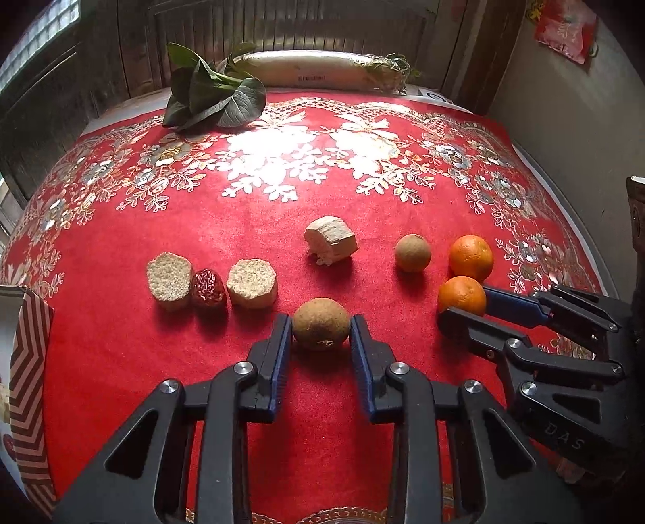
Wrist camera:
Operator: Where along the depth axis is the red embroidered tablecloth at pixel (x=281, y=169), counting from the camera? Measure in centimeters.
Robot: Roughly 20.2 cm.
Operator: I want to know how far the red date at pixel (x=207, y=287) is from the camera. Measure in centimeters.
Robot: Roughly 12.2 cm.
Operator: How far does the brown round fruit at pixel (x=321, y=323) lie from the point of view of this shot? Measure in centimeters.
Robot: Roughly 11.0 cm.
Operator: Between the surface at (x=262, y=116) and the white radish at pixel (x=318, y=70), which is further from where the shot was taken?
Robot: The white radish at pixel (x=318, y=70).
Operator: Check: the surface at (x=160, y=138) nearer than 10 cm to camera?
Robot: No.
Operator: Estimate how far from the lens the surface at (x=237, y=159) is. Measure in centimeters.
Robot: Roughly 20.6 cm.
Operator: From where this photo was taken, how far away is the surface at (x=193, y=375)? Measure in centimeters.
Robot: Roughly 11.0 cm.
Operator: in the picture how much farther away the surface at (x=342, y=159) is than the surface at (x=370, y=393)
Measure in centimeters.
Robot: Roughly 14.7 cm.
